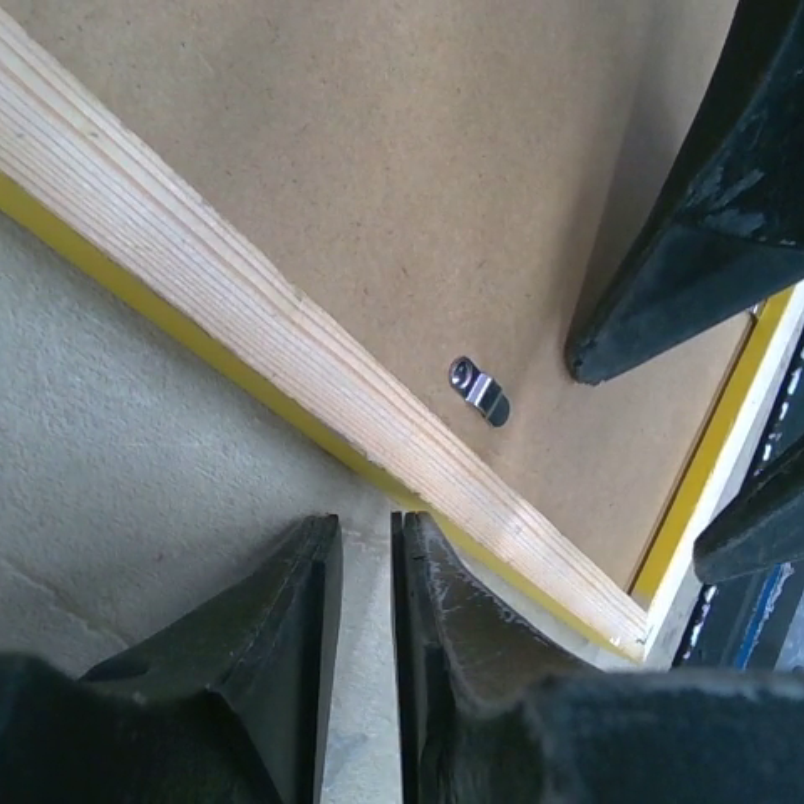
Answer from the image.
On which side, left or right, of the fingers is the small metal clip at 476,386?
It's right for the small metal clip at 476,386.

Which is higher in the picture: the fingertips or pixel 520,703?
The fingertips are higher in the picture.

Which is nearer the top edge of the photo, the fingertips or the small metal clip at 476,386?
The small metal clip at 476,386 is nearer the top of the photo than the fingertips.

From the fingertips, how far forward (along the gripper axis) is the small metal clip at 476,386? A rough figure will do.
3 cm from the fingertips.

